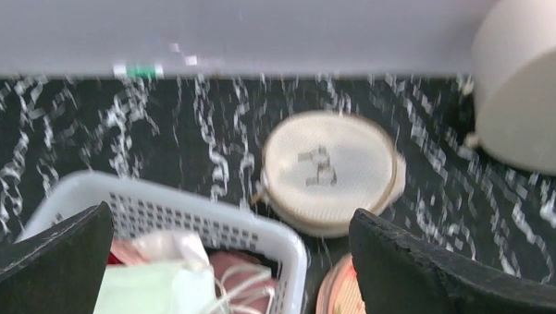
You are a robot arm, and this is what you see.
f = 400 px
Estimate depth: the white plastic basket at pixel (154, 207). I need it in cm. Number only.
40.3
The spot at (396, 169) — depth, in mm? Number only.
476
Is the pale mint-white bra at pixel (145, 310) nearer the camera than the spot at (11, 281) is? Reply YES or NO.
NO.
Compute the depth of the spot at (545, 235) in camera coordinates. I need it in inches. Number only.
22.9
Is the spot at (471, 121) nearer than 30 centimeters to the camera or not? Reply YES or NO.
NO.
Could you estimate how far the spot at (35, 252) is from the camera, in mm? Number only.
89
